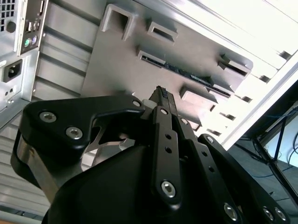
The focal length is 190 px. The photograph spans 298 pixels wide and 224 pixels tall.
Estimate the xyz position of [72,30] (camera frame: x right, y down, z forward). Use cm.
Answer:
(-10.3, -10.8, 24.7)

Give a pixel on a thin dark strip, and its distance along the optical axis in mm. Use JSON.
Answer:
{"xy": [188, 72], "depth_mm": 267}

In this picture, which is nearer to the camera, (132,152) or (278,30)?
(132,152)

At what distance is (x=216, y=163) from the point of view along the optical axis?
10.8 cm

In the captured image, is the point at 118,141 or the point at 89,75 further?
the point at 89,75

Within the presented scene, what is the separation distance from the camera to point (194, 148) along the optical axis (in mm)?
96

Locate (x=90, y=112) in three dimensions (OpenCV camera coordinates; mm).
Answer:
(-29, 1, 91)

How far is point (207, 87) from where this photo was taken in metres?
0.262

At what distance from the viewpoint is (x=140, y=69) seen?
10.50 inches

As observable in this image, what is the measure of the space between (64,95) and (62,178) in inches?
10.19

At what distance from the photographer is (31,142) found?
0.074 metres

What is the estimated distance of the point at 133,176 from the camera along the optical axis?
7.3cm

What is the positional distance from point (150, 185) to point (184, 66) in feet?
0.734

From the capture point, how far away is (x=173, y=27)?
0.775 feet

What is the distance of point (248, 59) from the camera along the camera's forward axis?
0.257 metres

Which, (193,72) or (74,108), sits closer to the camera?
(74,108)

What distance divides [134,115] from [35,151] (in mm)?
56

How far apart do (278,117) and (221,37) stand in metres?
1.065
